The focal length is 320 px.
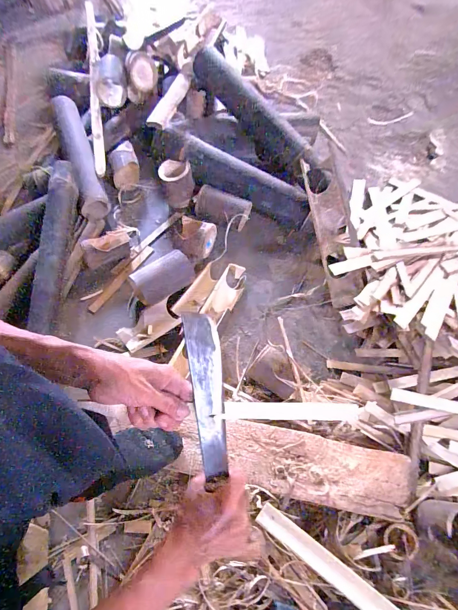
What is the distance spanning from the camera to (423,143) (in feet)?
4.06

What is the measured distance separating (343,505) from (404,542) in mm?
118

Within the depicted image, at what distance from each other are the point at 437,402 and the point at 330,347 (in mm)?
214

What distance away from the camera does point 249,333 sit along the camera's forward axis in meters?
0.75

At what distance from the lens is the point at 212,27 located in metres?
1.31

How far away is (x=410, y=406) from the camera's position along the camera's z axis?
0.62m

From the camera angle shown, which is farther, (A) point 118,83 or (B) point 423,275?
(A) point 118,83

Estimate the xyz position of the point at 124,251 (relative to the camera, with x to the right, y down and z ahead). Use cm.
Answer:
(-26.1, -10.9, 79.5)

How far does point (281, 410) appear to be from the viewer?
37.8 centimetres

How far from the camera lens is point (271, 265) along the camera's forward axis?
2.780ft

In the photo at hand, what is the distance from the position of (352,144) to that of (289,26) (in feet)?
2.96

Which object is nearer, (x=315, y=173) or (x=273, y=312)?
(x=273, y=312)

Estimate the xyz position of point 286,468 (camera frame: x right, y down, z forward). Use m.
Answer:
(0.100, 0.300, 0.541)

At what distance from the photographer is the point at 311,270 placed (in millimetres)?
841

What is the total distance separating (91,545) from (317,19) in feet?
7.06

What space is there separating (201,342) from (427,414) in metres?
0.50

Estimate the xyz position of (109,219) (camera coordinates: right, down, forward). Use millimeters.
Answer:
(-323, -201, 874)

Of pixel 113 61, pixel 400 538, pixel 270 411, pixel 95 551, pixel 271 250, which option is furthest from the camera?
pixel 113 61

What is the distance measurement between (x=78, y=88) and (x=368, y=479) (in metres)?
1.29

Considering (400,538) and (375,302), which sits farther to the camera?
(375,302)

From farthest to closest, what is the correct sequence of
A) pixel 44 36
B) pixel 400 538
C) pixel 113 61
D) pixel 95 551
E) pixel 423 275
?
pixel 44 36 → pixel 113 61 → pixel 423 275 → pixel 400 538 → pixel 95 551

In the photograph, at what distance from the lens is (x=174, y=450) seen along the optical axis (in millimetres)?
512

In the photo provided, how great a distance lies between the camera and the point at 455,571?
1.709 ft
